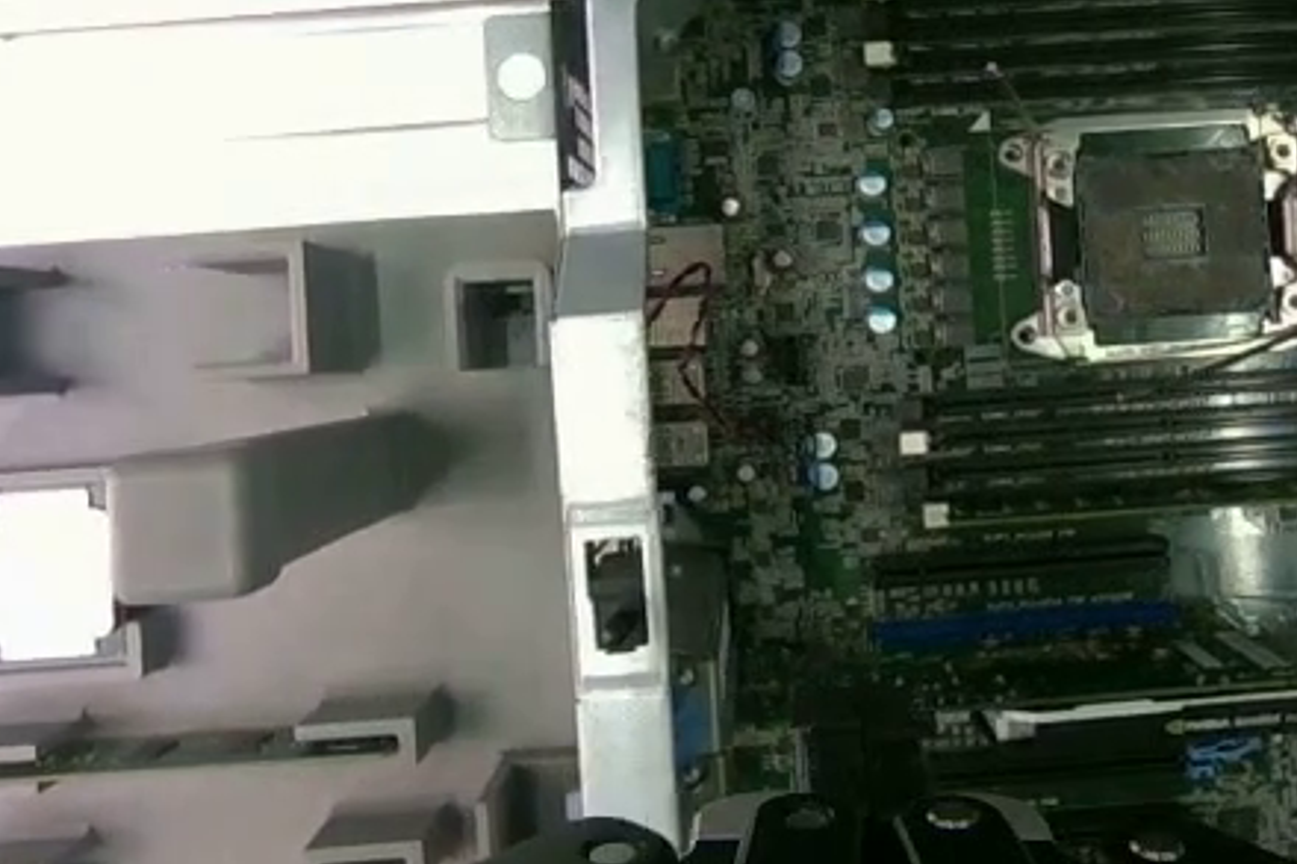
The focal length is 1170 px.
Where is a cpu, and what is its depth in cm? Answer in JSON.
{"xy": [39, 573], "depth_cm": 34.6}
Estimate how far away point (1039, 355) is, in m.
0.358
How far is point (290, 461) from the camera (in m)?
0.259
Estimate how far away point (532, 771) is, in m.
0.356
